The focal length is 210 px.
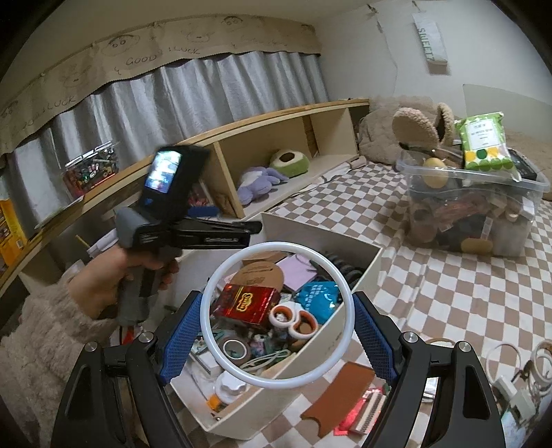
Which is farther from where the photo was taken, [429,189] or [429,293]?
[429,189]

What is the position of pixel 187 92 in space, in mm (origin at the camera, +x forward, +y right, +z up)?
(663, -368, 590)

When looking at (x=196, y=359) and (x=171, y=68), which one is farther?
(x=171, y=68)

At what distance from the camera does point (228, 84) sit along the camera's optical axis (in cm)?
78.2

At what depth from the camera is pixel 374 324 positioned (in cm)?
8.1

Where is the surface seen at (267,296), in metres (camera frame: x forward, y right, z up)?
(0.267, -0.014, -0.076)

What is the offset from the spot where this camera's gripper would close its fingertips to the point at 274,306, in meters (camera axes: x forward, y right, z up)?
(0.136, -0.006, -0.052)

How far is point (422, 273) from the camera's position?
346 millimetres

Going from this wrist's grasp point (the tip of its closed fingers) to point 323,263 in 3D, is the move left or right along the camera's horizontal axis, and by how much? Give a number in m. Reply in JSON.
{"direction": "right", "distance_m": 0.025}

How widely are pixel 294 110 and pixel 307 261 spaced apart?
0.564 metres

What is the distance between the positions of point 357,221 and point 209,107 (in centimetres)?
74.4

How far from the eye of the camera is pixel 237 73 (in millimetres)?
772

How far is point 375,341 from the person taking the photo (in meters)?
0.076

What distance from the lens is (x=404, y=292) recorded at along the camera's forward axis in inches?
12.94

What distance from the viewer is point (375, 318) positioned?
8.4 centimetres

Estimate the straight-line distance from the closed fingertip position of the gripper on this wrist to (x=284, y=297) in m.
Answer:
0.204

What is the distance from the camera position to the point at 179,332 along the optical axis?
0.249 ft

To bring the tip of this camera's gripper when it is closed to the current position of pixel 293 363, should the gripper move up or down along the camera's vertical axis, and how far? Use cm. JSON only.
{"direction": "down", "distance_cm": 8.0}

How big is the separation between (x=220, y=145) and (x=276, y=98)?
45.5 cm

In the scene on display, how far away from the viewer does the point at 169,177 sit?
0.176 metres

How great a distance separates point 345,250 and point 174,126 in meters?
0.785

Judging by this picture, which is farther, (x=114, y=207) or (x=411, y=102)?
(x=411, y=102)

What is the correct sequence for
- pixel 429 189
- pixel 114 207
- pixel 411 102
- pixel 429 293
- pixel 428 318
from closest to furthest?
pixel 428 318 → pixel 429 293 → pixel 429 189 → pixel 114 207 → pixel 411 102

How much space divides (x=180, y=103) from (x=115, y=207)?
0.518m

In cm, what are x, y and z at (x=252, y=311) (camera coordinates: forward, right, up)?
(25.7, -3.2, -9.3)

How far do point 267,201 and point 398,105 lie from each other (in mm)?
807

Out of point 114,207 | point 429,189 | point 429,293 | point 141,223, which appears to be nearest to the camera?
point 141,223
